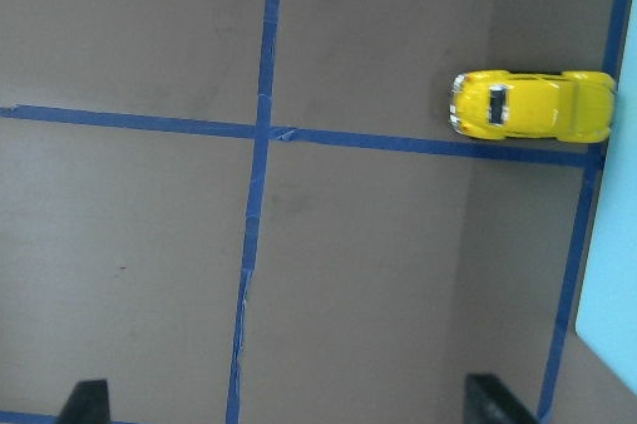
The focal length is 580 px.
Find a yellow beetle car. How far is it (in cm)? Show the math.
Position in the image: (497, 104)
Opposite edges: (450, 105), (613, 107)
Span in pixels = √((613 − 450)² + (107 − 105)²) = 163 px
Actual span ≈ 10.8 cm
Depth = focal length × actual span / span in pixels = 580 × 10.8 / 163 = 38.4 cm
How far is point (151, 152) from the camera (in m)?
0.420
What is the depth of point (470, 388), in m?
0.143
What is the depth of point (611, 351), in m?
0.385
